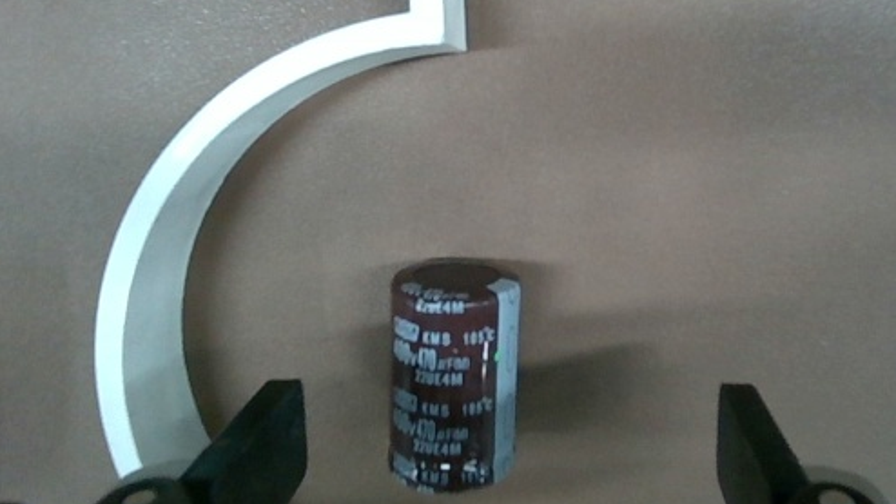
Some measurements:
the brown electrolytic capacitor width (real) - 1.1 inches.
the brown electrolytic capacitor len - 2.0 inches.
range to the brown electrolytic capacitor - 5.9 inches.
